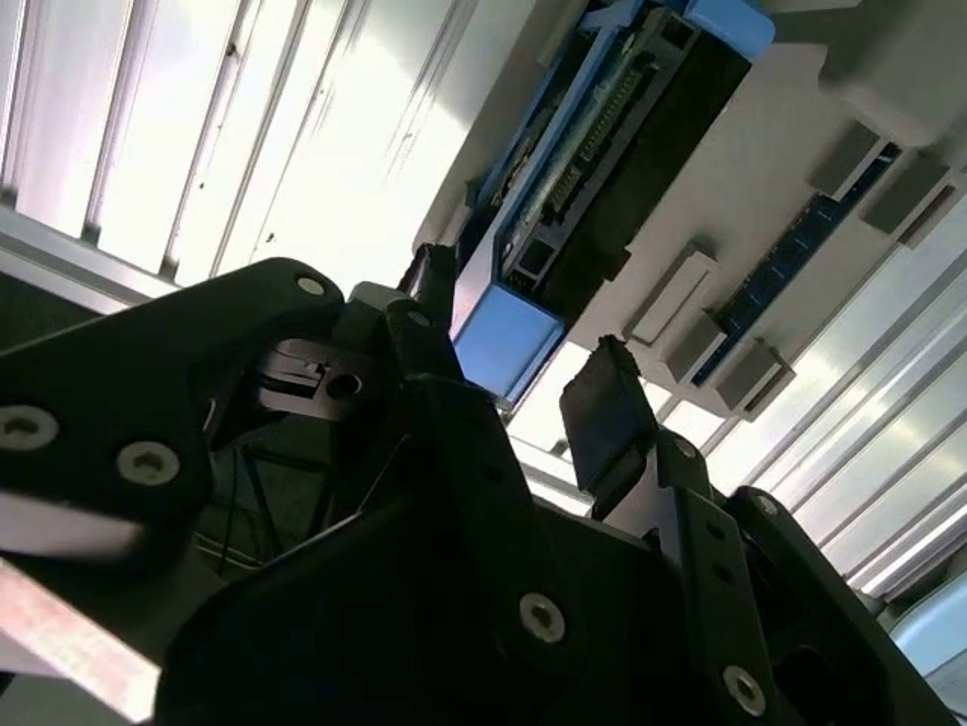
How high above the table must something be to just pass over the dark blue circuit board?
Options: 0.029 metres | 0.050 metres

0.029 metres

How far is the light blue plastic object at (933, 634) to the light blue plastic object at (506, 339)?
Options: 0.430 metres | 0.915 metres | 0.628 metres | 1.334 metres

0.430 metres

